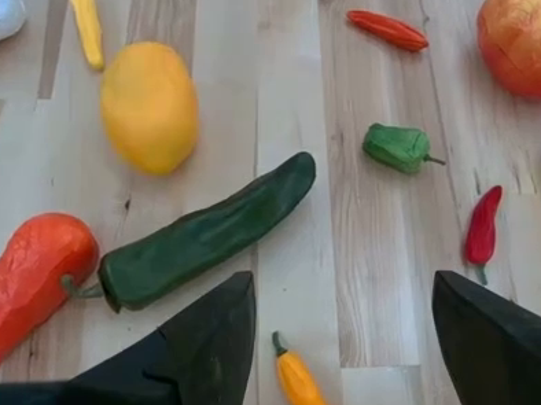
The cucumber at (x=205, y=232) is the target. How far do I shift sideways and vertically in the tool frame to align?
6.1 cm to the left, then 3.3 cm down
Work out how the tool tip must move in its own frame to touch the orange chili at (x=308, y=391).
0.8 cm to the left, then 10.4 cm down, then 8.2 cm forward
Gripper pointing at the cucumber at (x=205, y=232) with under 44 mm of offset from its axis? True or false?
false
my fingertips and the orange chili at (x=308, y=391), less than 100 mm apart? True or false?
false
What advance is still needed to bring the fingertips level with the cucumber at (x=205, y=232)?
11.6 cm
